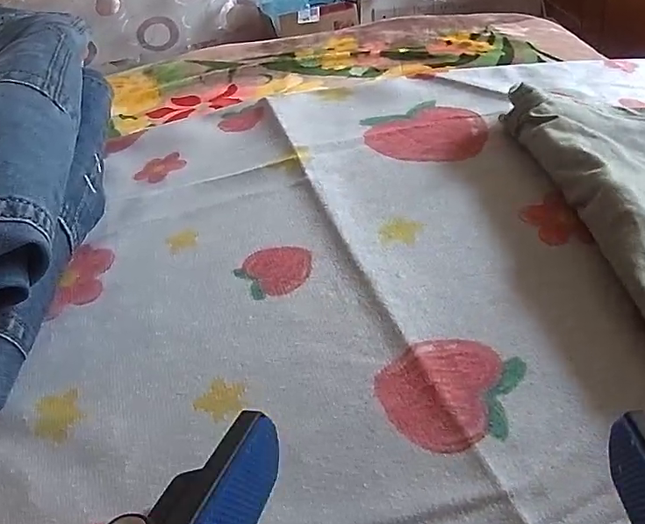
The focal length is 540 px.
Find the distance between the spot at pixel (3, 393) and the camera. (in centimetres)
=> 19.0 centimetres
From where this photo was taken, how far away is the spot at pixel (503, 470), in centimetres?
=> 15.1 centimetres
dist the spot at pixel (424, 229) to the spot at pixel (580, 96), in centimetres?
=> 19.6 centimetres
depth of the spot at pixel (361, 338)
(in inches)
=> 8.0 inches
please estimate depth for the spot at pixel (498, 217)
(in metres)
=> 0.249 metres
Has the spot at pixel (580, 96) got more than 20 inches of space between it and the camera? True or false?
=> false
